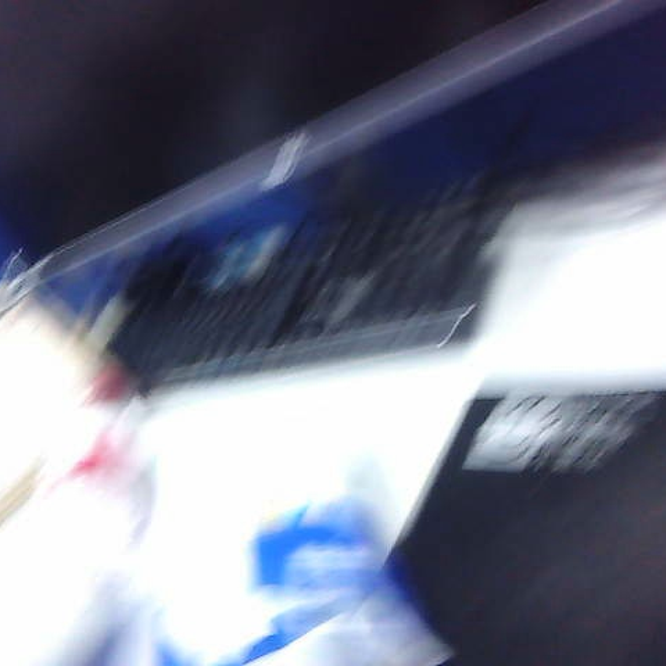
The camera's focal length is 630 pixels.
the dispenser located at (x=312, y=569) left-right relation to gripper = Right
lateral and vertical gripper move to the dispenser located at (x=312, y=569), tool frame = Right: 1 centimeter and down: 13 centimeters
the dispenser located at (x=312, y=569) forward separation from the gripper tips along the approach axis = 10 centimeters
